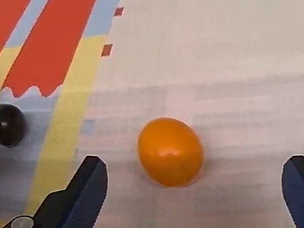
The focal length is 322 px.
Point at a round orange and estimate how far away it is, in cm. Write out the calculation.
Pixel: (171, 152)
Edges: (138, 137), (201, 168)
Apparent size = √((201 − 138)² + (168 − 137)²) = 70 px
Actual size ≈ 3.5 cm
Depth = focal length × actual size ÷ apparent size = 322 × 3.5 ÷ 70 = 16.1 cm
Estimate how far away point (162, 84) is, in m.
0.213
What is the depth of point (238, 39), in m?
0.235
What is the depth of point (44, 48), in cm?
25.5
